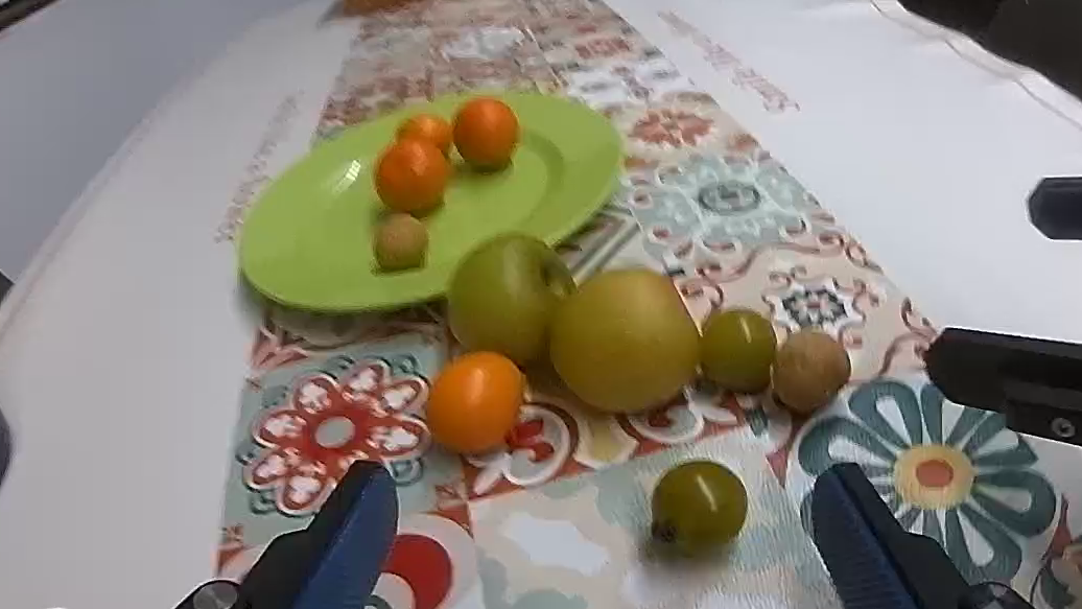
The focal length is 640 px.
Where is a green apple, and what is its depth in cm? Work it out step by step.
Position in the image: (508, 297)
Endpoints: (485, 350), (531, 237)
Apparent size = sqrt((531 - 485)^2 + (350 - 237)^2) = 122 px
Actual size ≈ 4.5 cm
Distance from the camera = focal length * actual size / apparent size = 640 * 4.5 / 122 = 23.6 cm
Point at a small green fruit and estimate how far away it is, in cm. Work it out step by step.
Position in the image: (737, 351)
Endpoints: (738, 308), (738, 394)
Apparent size = 394 - 308 = 86 px
Actual size ≈ 3.1 cm
Distance from the camera = focal length * actual size / apparent size = 640 * 3.1 / 86 = 23.1 cm
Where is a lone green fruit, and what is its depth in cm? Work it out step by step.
Position in the image: (698, 502)
Endpoints: (651, 509), (748, 509)
Apparent size = 748 - 651 = 97 px
Actual size ≈ 2.8 cm
Distance from the camera = focal length * actual size / apparent size = 640 * 2.8 / 97 = 18.5 cm
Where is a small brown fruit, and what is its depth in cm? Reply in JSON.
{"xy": [400, 241], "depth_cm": 29.0}
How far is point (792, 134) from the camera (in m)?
0.383
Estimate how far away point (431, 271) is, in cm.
28.8
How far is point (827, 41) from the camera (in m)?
0.518
